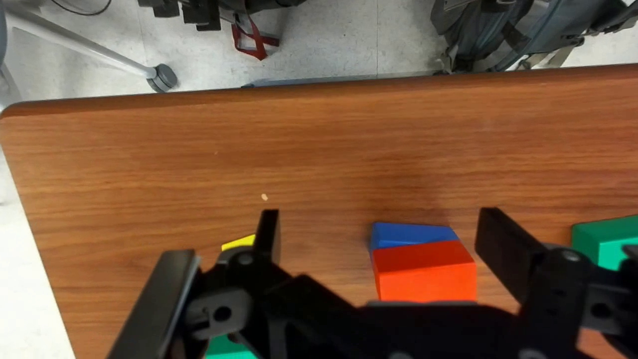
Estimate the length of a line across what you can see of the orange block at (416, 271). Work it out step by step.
Physical span ≈ 6.4 cm
Endpoints: (374, 273), (476, 270)
Apparent span = √((476 − 374)² + (273 − 270)²) = 102 px
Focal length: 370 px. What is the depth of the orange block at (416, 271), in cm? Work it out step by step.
Distance = focal length × physical span ÷ apparent span = 370 × 6.4 ÷ 102 = 23.2 cm
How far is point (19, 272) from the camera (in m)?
1.223
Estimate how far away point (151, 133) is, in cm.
27.0
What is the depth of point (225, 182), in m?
0.278
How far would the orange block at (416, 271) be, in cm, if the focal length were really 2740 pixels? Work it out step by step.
Distance = focal length × physical span ÷ apparent span = 2740 × 6.4 ÷ 102 = 171.9 cm
